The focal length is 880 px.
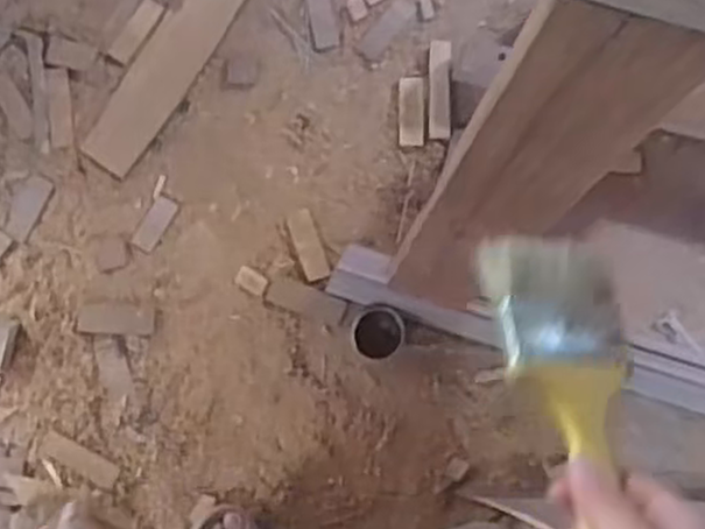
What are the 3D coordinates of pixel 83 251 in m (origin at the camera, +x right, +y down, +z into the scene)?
(-0.424, -0.021, 1.336)

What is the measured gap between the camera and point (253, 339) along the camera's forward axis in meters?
1.328

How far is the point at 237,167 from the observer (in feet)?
4.522

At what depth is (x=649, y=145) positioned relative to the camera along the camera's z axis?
1430mm

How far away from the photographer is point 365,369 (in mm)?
1336

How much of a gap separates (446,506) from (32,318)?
0.687 metres

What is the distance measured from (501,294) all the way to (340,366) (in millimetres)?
882

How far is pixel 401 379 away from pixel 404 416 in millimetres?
56

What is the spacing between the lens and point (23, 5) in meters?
1.400

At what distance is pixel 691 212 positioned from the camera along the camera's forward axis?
142.2 centimetres

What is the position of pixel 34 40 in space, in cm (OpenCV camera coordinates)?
(-51.8, -36.3, 138.5)

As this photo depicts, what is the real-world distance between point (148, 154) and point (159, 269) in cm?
18.4

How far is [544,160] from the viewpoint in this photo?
75.4cm

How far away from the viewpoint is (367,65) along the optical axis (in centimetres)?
142.4

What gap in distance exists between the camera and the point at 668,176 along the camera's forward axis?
1427 millimetres

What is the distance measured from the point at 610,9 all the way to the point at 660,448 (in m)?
0.949

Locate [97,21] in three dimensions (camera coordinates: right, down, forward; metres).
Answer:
(-0.416, -0.391, 1.396)

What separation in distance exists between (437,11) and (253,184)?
40.1cm
